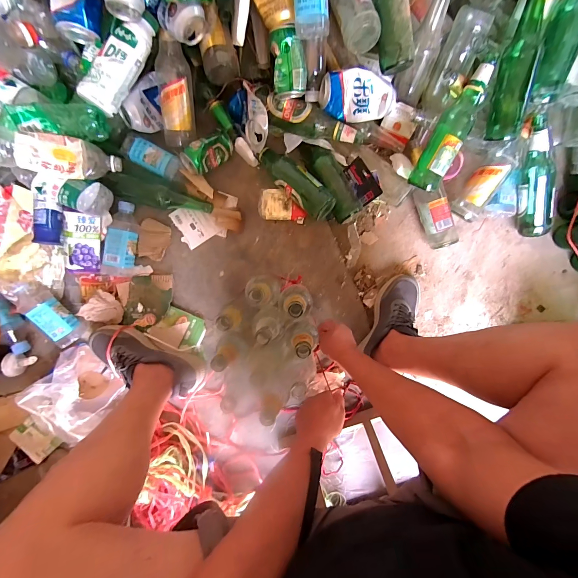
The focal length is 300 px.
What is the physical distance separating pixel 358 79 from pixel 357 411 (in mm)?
725

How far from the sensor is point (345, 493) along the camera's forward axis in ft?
2.485

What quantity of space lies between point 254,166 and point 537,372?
2.173ft

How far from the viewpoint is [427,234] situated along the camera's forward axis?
0.741 m

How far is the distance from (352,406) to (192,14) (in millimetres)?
859

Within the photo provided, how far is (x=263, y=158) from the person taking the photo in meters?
0.696

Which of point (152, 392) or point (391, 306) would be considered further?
point (391, 306)

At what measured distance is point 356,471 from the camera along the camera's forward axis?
75.7 cm

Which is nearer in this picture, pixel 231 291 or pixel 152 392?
pixel 152 392

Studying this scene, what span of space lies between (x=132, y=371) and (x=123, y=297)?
19.6 centimetres

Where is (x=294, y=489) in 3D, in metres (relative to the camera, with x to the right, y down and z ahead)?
(0.009, 0.269, 0.400)

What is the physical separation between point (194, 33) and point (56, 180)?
15.15 inches

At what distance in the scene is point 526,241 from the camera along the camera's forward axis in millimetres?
738

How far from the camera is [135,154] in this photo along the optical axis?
0.681 meters

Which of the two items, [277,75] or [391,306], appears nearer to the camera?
[277,75]

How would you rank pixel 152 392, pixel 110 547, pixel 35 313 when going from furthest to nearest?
pixel 35 313
pixel 152 392
pixel 110 547

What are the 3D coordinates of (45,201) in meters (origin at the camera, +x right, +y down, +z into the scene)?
(-0.492, -0.178, 0.637)

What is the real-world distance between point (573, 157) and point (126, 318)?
45.20 inches

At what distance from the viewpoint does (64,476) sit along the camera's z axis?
1.223 ft

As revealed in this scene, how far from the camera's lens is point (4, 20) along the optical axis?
21.71 inches

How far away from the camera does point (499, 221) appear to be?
747 millimetres

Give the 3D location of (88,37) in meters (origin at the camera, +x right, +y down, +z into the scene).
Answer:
(-0.355, -0.449, 0.560)

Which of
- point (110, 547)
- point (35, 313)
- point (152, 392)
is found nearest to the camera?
point (110, 547)
